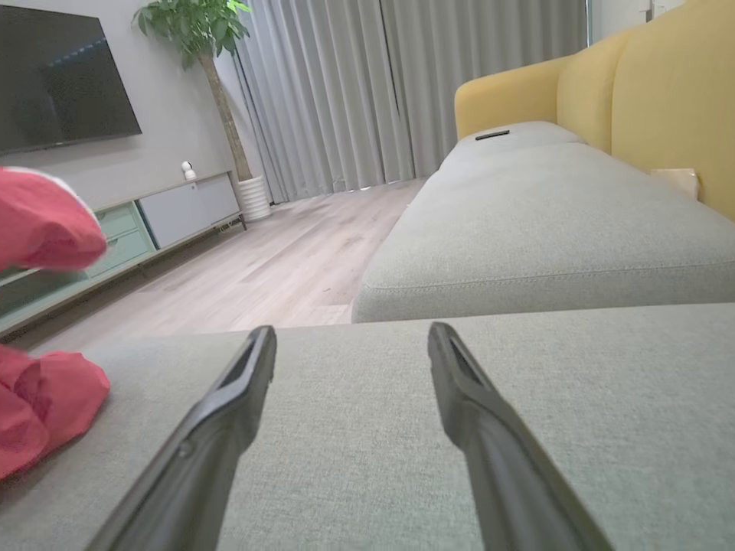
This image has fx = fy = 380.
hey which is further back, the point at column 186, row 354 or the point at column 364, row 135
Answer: the point at column 364, row 135
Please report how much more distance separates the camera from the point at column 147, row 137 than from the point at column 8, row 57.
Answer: 86.7 centimetres
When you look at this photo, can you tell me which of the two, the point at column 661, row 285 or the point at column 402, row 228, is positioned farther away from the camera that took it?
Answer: the point at column 402, row 228
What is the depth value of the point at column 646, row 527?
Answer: 15.2 centimetres
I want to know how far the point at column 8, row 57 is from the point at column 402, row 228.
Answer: 241.7 centimetres
